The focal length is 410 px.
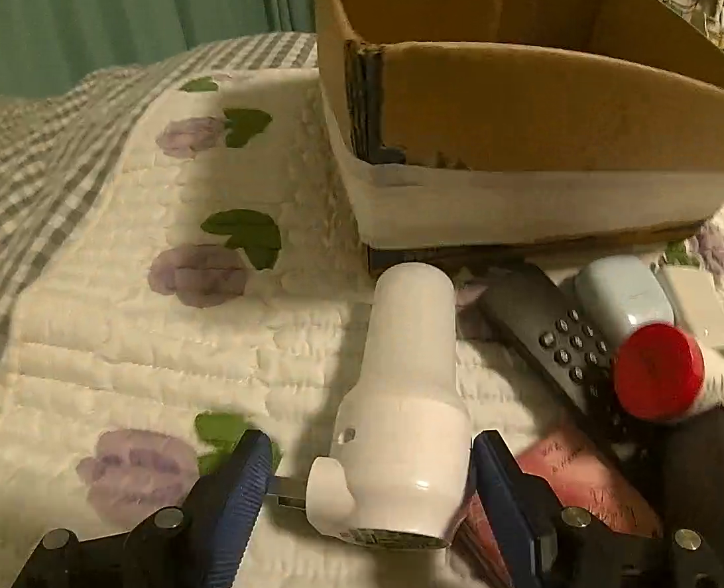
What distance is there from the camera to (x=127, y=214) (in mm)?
196

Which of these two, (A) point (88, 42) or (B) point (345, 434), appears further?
(A) point (88, 42)

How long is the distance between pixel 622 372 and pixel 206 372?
0.155 metres

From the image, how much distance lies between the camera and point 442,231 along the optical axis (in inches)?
5.74

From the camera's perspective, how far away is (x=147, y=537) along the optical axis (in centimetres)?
6.2

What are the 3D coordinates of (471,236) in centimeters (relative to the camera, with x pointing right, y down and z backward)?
(4.1, -2.2, -15.0)

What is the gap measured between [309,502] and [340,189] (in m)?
0.159

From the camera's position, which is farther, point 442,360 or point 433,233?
point 433,233

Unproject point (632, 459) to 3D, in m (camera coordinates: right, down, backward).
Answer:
(0.105, 0.061, -0.122)

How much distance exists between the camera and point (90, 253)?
175mm

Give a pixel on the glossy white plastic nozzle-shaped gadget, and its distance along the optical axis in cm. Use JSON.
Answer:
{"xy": [406, 405], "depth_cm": 10.5}

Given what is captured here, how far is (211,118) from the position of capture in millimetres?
239

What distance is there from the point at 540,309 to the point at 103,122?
1.119 ft

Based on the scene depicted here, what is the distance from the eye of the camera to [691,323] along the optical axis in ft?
0.488

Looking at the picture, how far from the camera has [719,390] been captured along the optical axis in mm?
105

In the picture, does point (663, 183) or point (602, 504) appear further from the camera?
point (663, 183)

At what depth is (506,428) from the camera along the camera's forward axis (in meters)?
0.141

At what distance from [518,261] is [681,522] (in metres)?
0.132
